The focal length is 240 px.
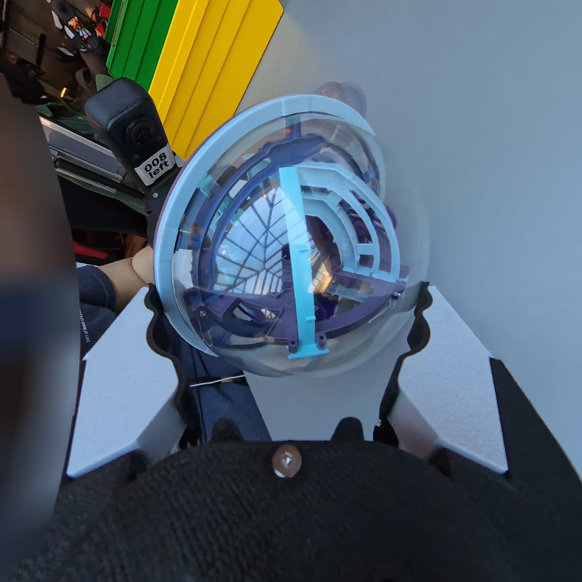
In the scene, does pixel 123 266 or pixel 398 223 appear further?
pixel 123 266

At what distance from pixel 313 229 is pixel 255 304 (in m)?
0.046

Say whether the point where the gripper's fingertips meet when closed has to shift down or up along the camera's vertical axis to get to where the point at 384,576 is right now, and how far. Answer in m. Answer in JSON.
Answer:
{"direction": "down", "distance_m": 0.057}

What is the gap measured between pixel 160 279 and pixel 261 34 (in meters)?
0.494

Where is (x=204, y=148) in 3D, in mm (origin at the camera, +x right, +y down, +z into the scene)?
(-38, -63, 108)

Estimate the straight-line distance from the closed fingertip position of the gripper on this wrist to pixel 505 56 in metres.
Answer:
0.220

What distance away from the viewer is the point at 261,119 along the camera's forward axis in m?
0.110

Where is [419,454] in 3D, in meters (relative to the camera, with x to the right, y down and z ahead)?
(0.033, 0.041, 0.062)

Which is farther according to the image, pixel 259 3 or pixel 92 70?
pixel 92 70

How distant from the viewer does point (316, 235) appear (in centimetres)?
11.8

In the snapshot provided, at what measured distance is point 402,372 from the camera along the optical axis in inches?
2.88

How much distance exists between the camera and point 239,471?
49 millimetres

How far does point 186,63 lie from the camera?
371 mm

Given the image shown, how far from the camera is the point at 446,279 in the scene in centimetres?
17.8

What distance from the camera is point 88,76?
708 mm

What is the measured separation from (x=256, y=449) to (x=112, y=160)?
852 millimetres

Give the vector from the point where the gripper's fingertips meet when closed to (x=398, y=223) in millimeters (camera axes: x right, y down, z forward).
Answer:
(94, -45, 57)

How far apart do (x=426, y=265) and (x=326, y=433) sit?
0.567ft

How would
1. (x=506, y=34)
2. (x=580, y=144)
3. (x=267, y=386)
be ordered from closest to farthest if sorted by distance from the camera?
(x=580, y=144), (x=506, y=34), (x=267, y=386)

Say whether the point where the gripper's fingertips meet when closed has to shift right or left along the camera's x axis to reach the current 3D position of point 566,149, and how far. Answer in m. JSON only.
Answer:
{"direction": "right", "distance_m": 0.166}

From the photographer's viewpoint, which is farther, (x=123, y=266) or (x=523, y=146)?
(x=123, y=266)

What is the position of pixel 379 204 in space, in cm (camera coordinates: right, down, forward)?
(4.3, -4.2, 11.9)

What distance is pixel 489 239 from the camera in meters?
0.165

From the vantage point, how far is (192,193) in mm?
114

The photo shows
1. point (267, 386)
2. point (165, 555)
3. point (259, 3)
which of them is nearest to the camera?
point (165, 555)

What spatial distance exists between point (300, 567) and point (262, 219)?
0.107 m
